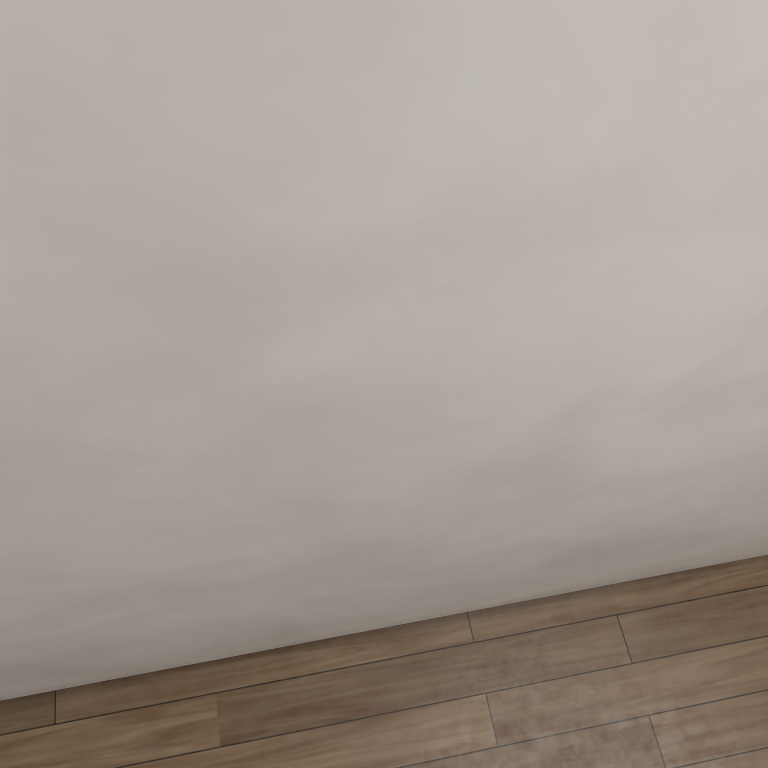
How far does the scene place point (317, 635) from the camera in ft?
6.809

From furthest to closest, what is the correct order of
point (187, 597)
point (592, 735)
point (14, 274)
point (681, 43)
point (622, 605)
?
point (622, 605) → point (592, 735) → point (187, 597) → point (14, 274) → point (681, 43)

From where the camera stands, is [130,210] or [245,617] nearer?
[130,210]

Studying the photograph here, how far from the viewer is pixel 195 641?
181.0cm

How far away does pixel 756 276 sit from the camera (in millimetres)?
688

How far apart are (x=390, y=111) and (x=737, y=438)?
3.038 ft

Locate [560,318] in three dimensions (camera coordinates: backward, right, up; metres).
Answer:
(-0.689, 0.166, 0.062)

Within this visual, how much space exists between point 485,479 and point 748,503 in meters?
0.809

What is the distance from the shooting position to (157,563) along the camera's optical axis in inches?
45.51

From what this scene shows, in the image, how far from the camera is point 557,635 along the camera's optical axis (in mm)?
2175

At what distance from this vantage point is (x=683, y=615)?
7.250ft

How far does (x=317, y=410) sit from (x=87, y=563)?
0.545 metres

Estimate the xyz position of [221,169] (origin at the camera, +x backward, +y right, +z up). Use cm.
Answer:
(-44.5, -9.9, 13.0)

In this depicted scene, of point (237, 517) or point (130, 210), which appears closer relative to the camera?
point (130, 210)

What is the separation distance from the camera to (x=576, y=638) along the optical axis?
7.128 ft

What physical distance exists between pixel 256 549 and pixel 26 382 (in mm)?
640

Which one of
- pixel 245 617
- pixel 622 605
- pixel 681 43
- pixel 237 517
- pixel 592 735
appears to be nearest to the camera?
pixel 681 43

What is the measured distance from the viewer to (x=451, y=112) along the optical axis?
0.438m

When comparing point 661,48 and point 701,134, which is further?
point 701,134

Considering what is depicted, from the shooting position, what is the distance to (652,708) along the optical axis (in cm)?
209.0

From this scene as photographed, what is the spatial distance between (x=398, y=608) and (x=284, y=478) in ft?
3.669

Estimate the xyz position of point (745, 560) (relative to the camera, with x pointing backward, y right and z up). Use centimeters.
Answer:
(-229.0, 113.0, -55.2)

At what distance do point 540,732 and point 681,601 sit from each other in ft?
1.933
